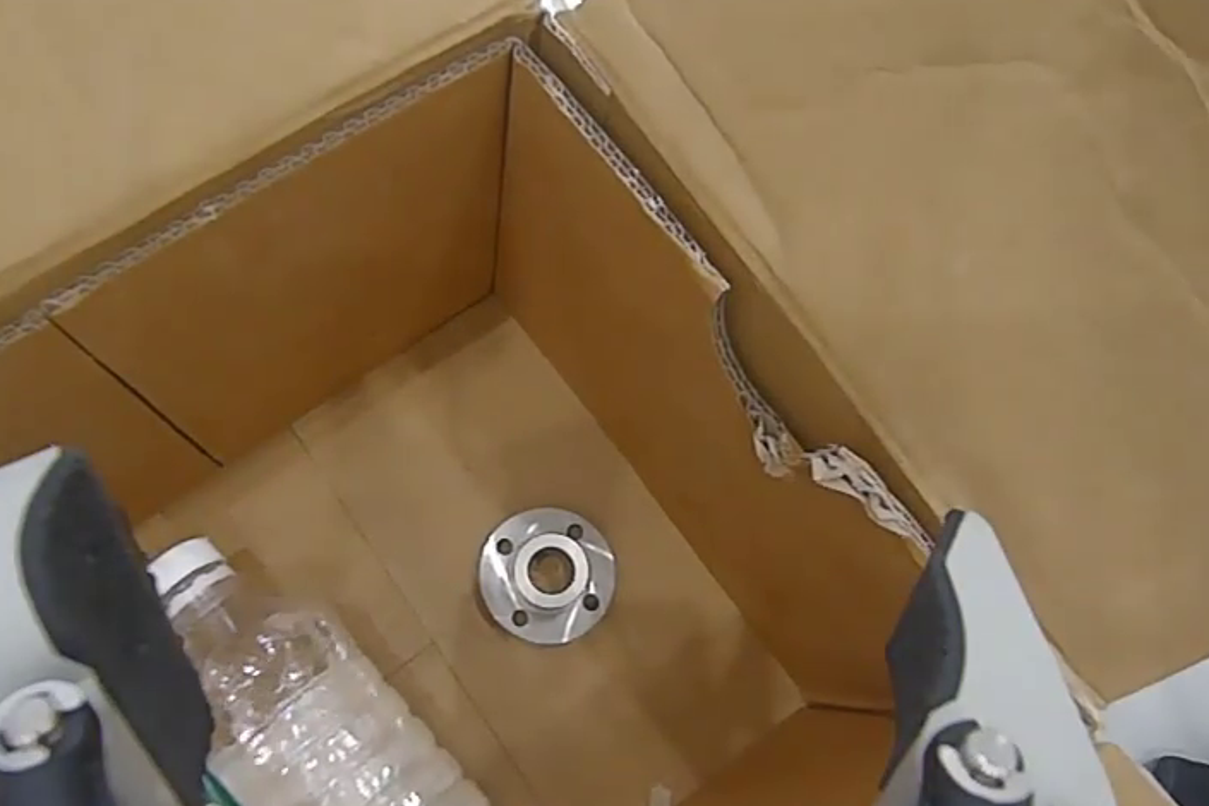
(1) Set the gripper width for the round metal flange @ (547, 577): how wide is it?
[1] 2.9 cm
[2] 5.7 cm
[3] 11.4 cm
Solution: [2] 5.7 cm
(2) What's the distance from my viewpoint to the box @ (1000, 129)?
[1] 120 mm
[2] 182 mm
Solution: [2] 182 mm
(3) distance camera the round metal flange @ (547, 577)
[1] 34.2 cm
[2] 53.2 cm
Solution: [1] 34.2 cm
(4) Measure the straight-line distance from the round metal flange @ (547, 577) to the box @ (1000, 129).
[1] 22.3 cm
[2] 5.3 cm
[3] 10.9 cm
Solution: [1] 22.3 cm
